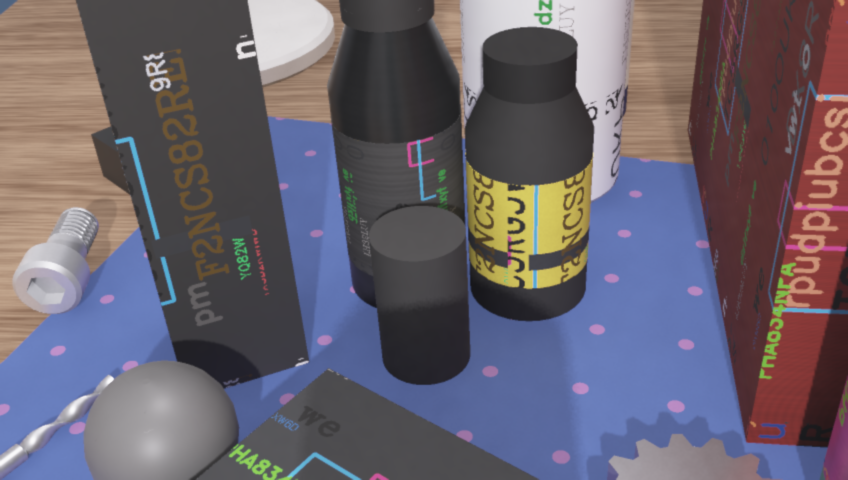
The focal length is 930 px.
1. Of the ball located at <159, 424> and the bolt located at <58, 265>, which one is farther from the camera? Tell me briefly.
Farther: the bolt
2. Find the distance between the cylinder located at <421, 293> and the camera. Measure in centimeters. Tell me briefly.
Close to 28.7cm.
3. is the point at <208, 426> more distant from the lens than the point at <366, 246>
No.
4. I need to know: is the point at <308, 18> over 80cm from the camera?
No.
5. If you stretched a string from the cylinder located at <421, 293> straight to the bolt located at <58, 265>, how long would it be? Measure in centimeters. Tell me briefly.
That's roughly 14.1cm.
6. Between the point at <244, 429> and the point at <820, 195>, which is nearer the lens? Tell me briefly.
The point at <820, 195>, I think.
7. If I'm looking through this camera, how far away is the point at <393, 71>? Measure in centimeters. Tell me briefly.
Its depth is about 29.0cm.
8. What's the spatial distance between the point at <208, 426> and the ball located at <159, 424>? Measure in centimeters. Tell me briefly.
It's about 1.3cm.
